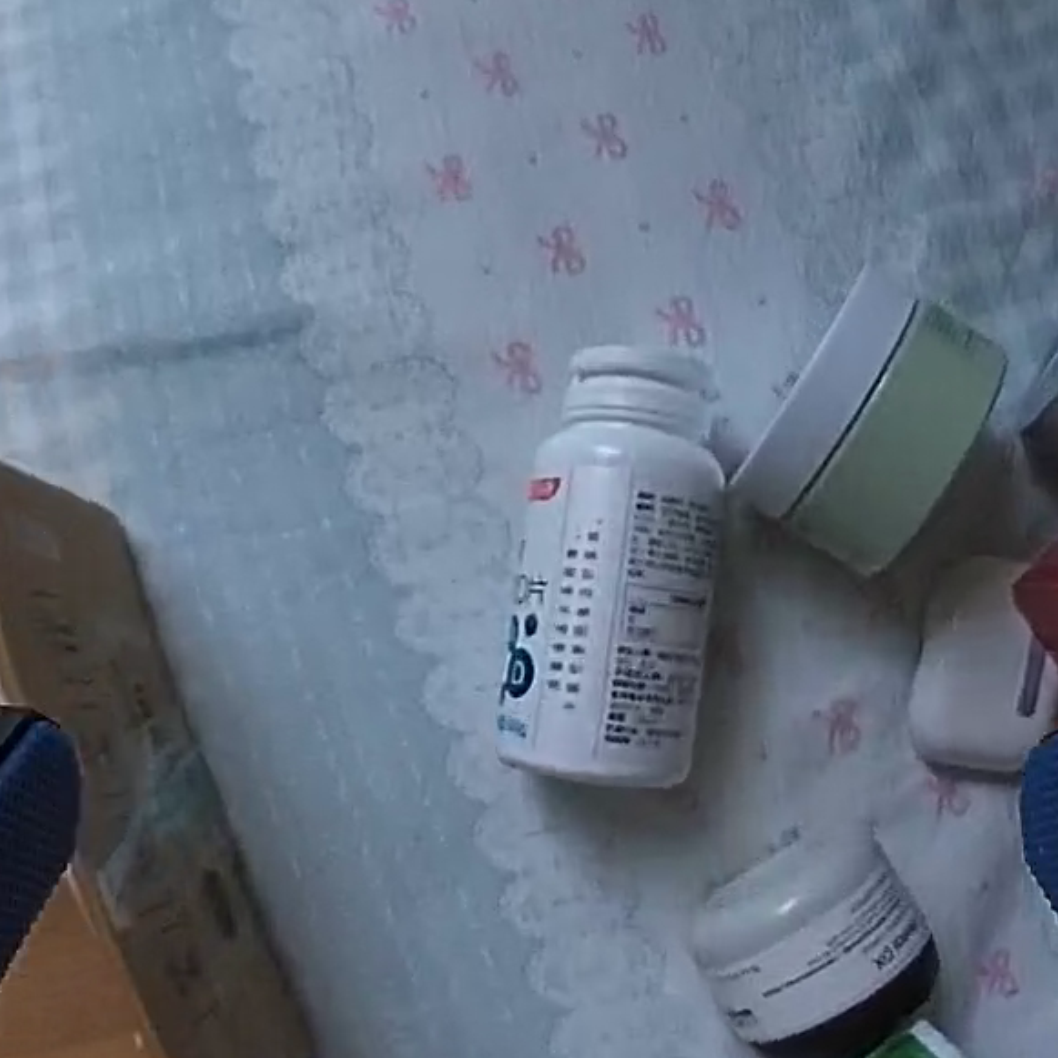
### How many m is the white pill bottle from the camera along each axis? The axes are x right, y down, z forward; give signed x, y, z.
[0.013, 0.047, 0.265]

